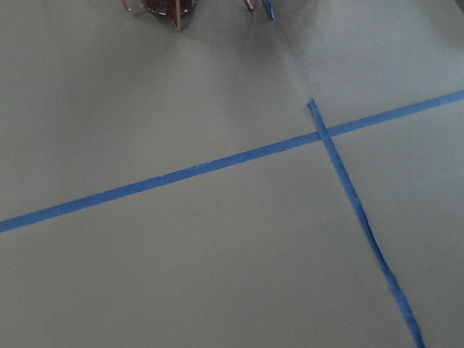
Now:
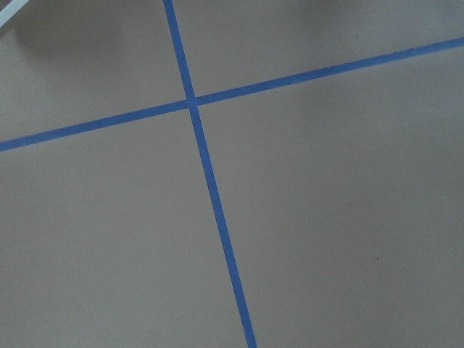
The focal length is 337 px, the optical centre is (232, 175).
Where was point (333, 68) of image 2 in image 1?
[90, 198]
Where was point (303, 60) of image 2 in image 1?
[51, 191]
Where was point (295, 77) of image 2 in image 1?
[38, 214]
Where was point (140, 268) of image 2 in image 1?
out of view
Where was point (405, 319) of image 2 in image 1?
out of view
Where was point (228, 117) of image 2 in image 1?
out of view
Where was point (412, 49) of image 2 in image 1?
[194, 167]
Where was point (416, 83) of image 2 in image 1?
[200, 208]
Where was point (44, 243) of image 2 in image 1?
out of view
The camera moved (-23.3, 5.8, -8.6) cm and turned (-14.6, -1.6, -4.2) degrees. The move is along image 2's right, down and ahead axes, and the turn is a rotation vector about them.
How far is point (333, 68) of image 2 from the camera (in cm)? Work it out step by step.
Same point in image 1: (90, 198)
Lens distortion: small
Corrected for the turn = (90, 198) rotated by (14.6, 1.6, 4.2) degrees = (100, 101)
Shift in x = 100 - 333 = -233 px
Pixels from centre = 100 - 232 = -132 px
Depth = (focal length * move right - pixels from centre * move ahead) / shift = (337 * (-23.3) - (-132) * (-8.6)) / (-233) = (-7852.1 - 1135.2) / (-233) = -8987.3 / (-233) = 38.6 cm
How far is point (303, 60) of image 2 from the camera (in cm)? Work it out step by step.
Same point in image 1: (51, 191)
Lens distortion: small
Corrected for the turn = (51, 191) rotated by (14.6, 1.6, 4.2) degrees = (61, 91)
Shift in x = 61 - 303 = -242 px
Pixels from centre = 61 - 232 = -171 px
Depth = (focal length * move right - pixels from centre * move ahead) / shift = (337 * (-23.3) - (-171) * (-8.6)) / (-242) = (-7852.1 - 1470.6) / (-242) = -9322.7 / (-242) = 38.5 cm
